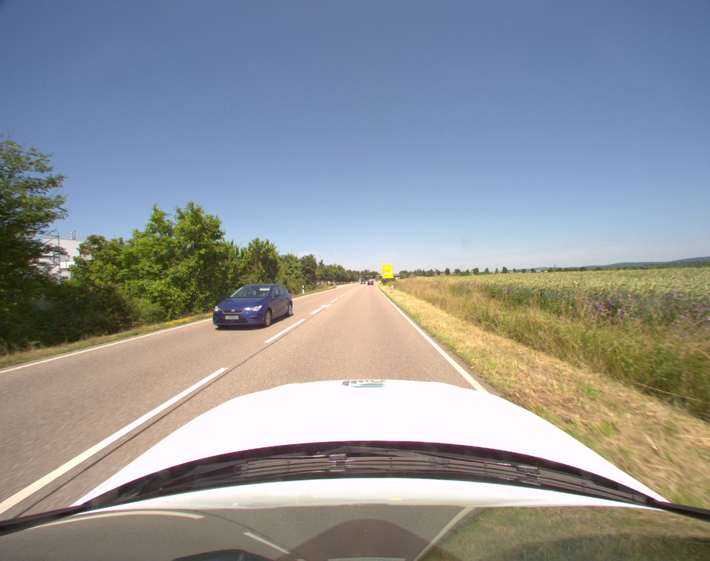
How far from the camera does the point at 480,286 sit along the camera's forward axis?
541 inches

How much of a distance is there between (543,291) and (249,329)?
10252 mm

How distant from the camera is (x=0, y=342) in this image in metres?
6.45

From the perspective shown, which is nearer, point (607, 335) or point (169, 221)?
point (607, 335)

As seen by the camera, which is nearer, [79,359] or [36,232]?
[79,359]

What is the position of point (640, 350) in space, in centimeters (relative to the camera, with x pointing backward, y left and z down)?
(-403, -425, 107)

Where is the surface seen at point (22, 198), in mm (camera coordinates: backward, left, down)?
(-7571, 9633, -2268)

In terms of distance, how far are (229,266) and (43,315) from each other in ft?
42.9

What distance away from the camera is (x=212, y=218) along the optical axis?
1513cm

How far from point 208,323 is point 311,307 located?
621 cm

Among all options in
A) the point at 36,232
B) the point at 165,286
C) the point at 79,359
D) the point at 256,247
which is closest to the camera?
the point at 79,359

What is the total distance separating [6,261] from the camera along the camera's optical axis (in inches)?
266

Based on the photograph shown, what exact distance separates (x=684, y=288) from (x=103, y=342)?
44.2ft

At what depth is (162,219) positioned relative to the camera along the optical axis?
43.5 ft

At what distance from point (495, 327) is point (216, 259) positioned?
49.7 feet

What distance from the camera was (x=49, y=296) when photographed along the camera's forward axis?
8062mm

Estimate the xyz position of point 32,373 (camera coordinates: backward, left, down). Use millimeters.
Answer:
(-4535, 5584, 1592)

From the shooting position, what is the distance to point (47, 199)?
7.15m

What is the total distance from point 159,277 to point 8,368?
417 inches

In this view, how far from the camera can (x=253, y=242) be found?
2411cm

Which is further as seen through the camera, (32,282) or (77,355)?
(32,282)

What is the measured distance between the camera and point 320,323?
9460mm

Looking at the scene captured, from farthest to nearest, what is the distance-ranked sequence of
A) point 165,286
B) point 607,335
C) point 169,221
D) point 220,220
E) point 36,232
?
point 220,220, point 169,221, point 165,286, point 36,232, point 607,335
